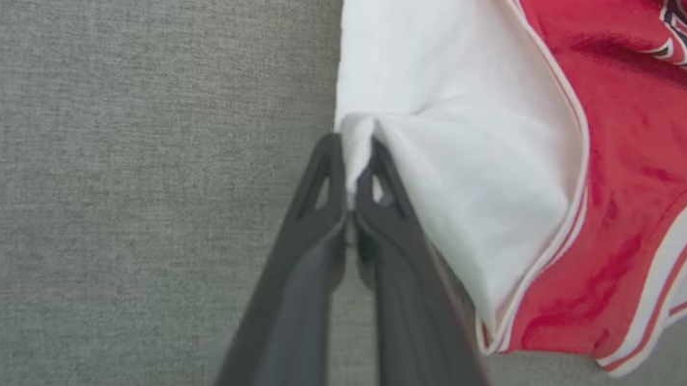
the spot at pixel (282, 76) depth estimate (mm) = 158
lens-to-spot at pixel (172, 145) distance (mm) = 147
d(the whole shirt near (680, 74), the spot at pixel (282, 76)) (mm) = 179
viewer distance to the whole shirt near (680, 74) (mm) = 206
